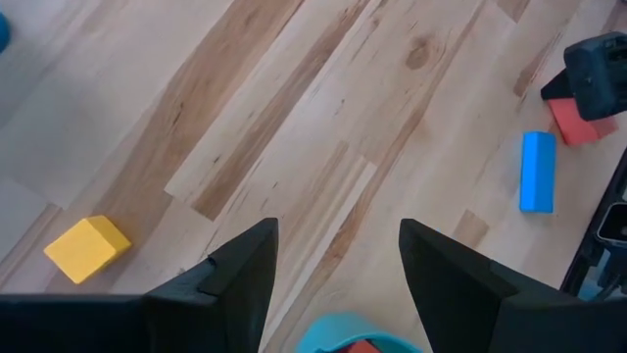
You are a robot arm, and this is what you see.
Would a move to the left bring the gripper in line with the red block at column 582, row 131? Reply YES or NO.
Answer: NO.
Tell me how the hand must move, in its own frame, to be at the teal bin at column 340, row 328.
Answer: The gripper should go 0.7 centimeters to the right, 11.8 centimeters down and 7.5 centimeters forward.
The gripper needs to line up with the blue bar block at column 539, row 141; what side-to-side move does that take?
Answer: I'd say 20.1 centimeters to the right.
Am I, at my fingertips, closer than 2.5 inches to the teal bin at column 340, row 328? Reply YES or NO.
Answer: NO.
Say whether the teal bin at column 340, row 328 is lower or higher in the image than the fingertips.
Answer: In the image, the teal bin at column 340, row 328 appears lower than the fingertips.
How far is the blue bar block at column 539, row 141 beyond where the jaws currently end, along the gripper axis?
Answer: It's 19.6 centimeters.
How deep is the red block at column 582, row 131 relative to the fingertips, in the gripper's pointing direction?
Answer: Looks like 22.2 centimeters.
